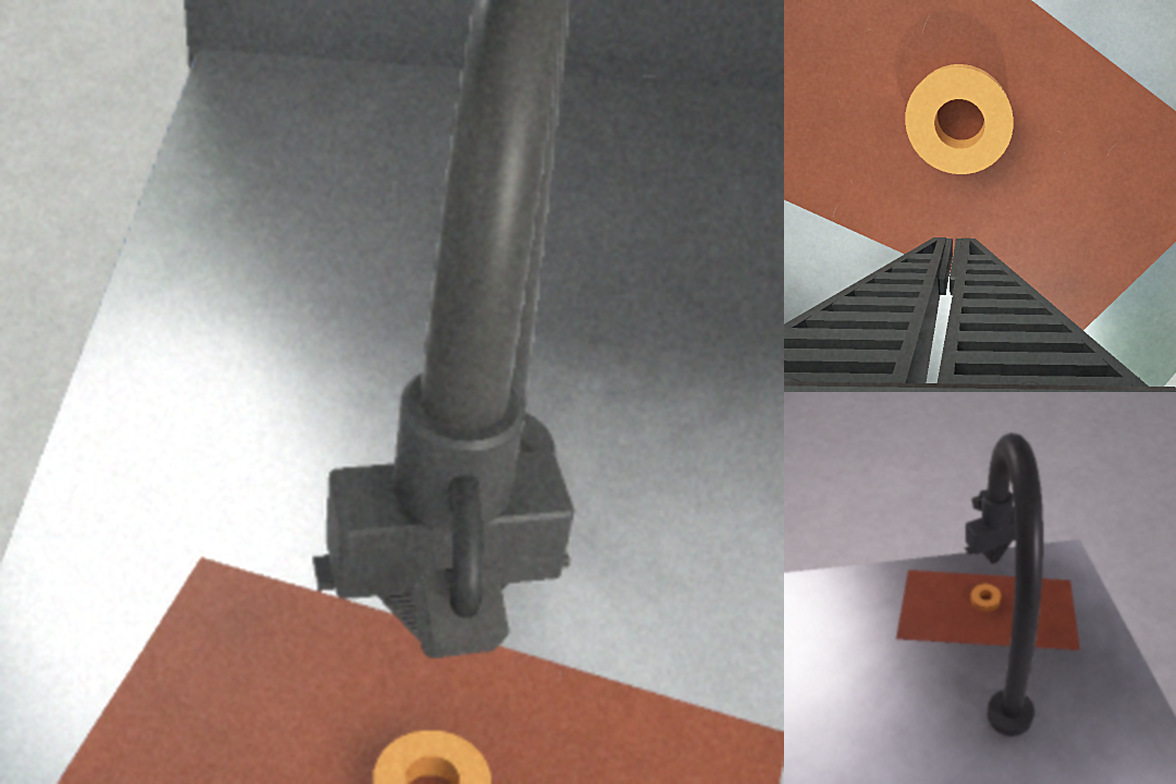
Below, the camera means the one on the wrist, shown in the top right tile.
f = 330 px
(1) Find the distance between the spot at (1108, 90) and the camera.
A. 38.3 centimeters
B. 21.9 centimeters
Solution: B.
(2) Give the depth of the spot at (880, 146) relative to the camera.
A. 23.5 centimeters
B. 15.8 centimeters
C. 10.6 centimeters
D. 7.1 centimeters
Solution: A.
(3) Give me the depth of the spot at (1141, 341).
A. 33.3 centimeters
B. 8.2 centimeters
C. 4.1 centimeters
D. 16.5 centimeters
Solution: A.
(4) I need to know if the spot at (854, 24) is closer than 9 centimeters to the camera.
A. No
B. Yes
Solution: A.
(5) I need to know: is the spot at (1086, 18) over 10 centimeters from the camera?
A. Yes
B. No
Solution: A.
